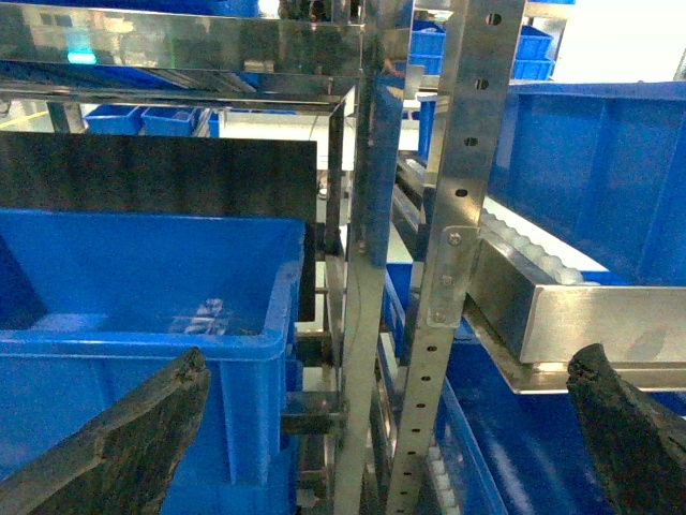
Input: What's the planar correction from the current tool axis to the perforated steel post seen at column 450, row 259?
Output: It's 9.2 centimeters right and 15.0 centimeters down in the gripper's frame.
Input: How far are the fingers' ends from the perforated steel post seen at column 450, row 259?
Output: The gap is 36.2 centimeters.
